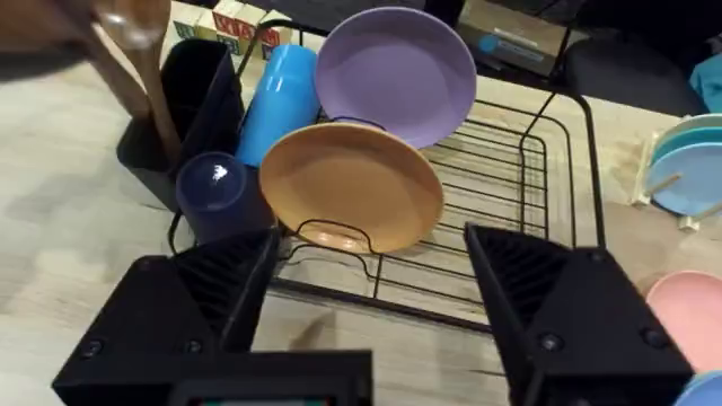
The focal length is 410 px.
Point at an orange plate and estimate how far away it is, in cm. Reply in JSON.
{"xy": [346, 176], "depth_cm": 39.7}
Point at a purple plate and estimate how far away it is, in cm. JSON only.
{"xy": [395, 67], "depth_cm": 45.2}
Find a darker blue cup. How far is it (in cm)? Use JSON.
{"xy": [223, 208], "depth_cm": 29.8}
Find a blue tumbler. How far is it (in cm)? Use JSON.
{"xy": [284, 107], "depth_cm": 43.7}
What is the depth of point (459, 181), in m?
0.53
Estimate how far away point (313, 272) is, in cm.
45.1
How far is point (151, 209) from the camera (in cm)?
45.7
